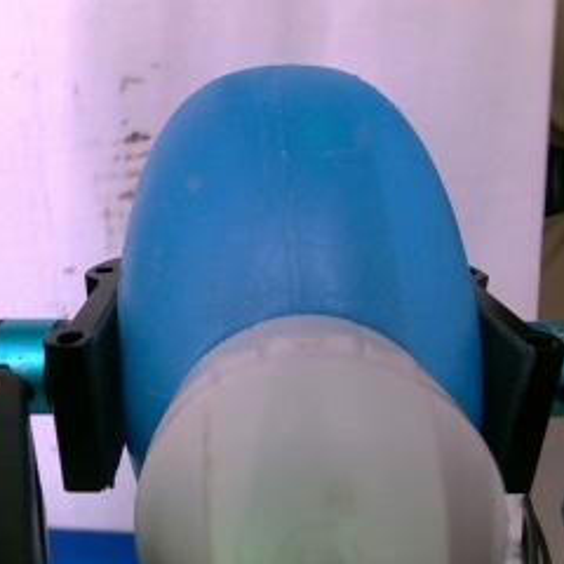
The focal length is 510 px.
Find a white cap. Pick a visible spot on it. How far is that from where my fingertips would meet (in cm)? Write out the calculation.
Where the fingertips would meet: at (281, 310), depth: about 11.2 cm
White cap: at (320, 464), depth: about 5.5 cm
Forward = object depth - fingertip depth = 5.5 - 11.2 = -5.7 cm
Right of the fingertips: about -0.1 cm
Down from the fingertips: about 1.3 cm
Distance = sqrt(forward^2 + right^2 + down^2) = sqrt((-5.7)^2 + (-0.1)^2 + 1.3^2) = 5.8 cm
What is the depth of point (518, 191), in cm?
29.1
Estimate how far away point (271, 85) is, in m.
0.10
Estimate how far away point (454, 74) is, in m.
0.29
